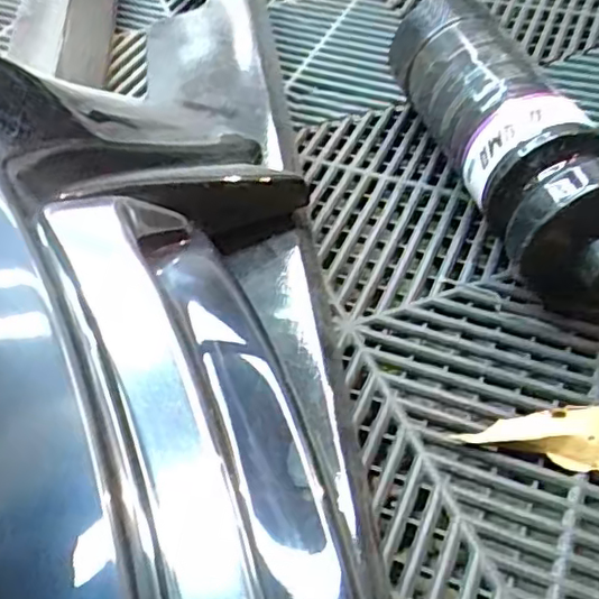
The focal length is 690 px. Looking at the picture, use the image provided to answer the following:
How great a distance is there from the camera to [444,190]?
483 millimetres

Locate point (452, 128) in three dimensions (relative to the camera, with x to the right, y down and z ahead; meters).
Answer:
(0.098, -0.110, 0.451)

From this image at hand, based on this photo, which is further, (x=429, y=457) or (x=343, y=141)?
(x=343, y=141)

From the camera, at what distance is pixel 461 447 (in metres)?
0.348

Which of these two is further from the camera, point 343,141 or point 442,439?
point 343,141

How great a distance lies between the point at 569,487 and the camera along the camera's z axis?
1.093 feet

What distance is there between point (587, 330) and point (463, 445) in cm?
11.1

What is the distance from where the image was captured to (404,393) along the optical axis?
0.373 metres

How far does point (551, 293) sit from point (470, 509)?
0.152 metres

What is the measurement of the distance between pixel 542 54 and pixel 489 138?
24.8 centimetres

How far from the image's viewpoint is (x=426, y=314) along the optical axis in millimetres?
408

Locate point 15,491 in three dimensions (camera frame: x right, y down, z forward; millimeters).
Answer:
(-81, 55, 195)

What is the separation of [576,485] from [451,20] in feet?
1.039

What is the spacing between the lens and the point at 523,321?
0.405 m

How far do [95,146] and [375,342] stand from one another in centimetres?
18.4

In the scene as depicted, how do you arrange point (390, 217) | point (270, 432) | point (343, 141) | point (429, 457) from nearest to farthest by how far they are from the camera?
1. point (270, 432)
2. point (429, 457)
3. point (390, 217)
4. point (343, 141)

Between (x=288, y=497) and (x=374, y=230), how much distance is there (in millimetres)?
256

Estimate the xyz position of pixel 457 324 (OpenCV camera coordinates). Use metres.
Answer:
(0.092, 0.015, 0.404)

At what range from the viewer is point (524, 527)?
1.058 feet

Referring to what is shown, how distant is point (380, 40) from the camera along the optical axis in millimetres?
604

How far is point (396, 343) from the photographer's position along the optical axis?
39.6 centimetres

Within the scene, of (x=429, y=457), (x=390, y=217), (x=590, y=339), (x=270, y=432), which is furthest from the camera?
(x=390, y=217)

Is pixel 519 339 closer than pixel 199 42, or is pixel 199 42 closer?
pixel 519 339
